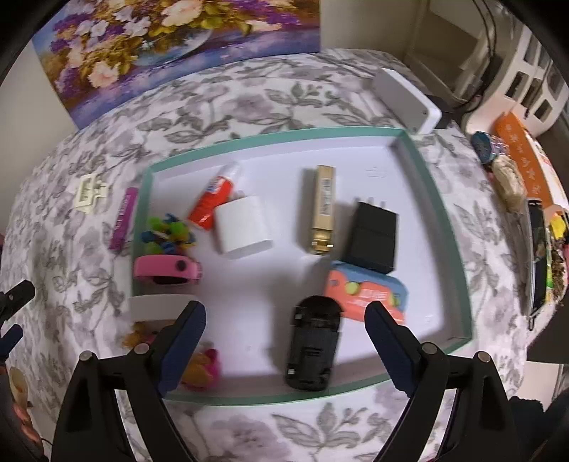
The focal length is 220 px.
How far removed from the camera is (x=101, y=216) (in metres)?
0.214

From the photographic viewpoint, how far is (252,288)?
178mm

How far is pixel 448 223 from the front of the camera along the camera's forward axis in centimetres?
16.1

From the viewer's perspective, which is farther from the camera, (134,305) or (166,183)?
(166,183)

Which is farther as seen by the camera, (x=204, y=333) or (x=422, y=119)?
(x=422, y=119)

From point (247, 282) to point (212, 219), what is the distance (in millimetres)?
64

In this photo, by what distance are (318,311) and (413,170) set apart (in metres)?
0.180

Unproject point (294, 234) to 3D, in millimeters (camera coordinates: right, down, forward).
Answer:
(9, -9, 190)

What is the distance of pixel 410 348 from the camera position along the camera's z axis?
67 millimetres

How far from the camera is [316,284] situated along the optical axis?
0.580 feet

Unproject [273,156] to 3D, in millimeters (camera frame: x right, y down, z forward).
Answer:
(-11, -93, 217)

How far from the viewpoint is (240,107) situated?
24.8 cm

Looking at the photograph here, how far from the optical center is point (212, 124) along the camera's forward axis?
0.242m

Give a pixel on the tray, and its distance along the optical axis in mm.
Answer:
[452, 227], 156 mm

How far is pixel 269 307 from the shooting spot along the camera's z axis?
17.3 centimetres

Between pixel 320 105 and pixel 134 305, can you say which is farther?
pixel 320 105

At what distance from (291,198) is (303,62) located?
0.292m

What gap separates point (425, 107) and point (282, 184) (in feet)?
0.675
